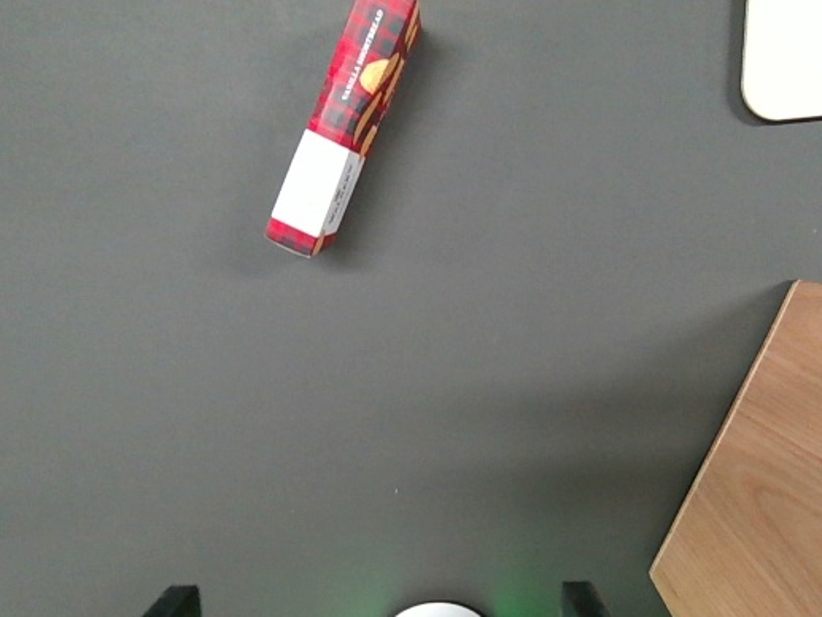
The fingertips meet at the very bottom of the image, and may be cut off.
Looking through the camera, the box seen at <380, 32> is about 45.4 centimetres away.
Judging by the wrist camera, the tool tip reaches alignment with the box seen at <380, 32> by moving up.
